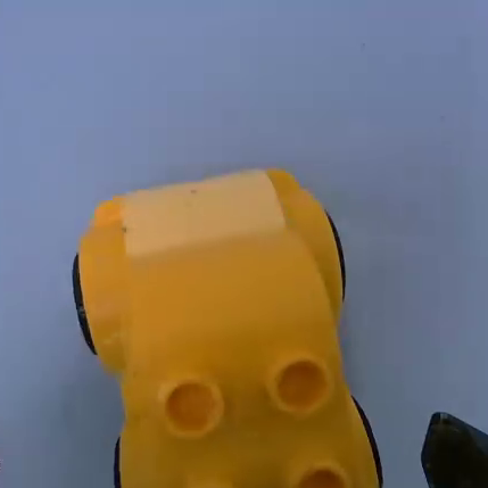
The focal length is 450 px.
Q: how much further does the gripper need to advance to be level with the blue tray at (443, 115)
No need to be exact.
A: 3 inches
